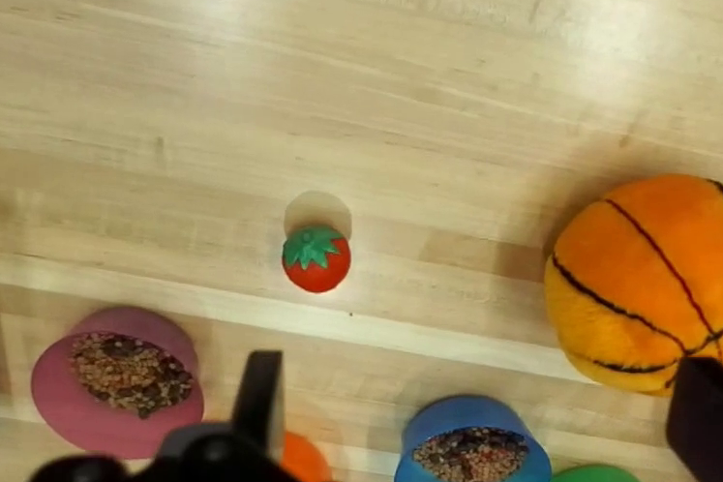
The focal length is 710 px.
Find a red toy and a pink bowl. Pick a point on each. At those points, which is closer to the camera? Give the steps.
Red toy: pixel (316, 246), depth ~ 44.0 cm
Pink bowl: pixel (105, 430), depth ~ 54.2 cm
Comparison: 44.0 < 54.2
Closer to the camera: red toy
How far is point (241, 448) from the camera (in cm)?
11.4
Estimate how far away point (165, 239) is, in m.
0.476
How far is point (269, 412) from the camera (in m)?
0.127
